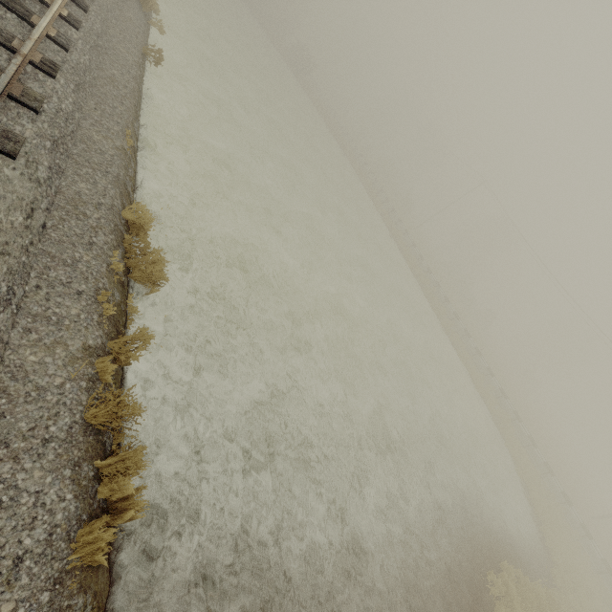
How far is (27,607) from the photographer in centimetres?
261

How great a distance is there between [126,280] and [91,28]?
25.0ft

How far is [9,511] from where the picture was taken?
281 centimetres

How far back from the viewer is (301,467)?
6.74 meters

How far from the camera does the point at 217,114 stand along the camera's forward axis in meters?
15.2

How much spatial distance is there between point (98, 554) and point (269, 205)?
1300cm

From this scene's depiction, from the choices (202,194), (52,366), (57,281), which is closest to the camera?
(52,366)

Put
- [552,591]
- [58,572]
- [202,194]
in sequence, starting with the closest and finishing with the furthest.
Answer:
[58,572] → [202,194] → [552,591]

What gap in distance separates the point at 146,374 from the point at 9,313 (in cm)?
219

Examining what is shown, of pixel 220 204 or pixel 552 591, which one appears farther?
pixel 552 591

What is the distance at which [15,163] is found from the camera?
446 cm

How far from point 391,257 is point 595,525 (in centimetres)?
3334

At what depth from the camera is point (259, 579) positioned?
480cm

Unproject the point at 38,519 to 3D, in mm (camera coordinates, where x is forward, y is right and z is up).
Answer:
(2918, -2549, -2038)

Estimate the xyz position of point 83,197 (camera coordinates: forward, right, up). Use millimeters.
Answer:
(5234, -3803, 1857)

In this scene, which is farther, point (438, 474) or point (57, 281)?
point (438, 474)

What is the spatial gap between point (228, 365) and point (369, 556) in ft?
17.2

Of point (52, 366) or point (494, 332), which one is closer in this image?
point (52, 366)

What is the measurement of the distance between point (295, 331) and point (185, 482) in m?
5.49

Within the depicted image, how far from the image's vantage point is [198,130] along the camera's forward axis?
12609mm

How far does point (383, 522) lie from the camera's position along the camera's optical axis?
771cm
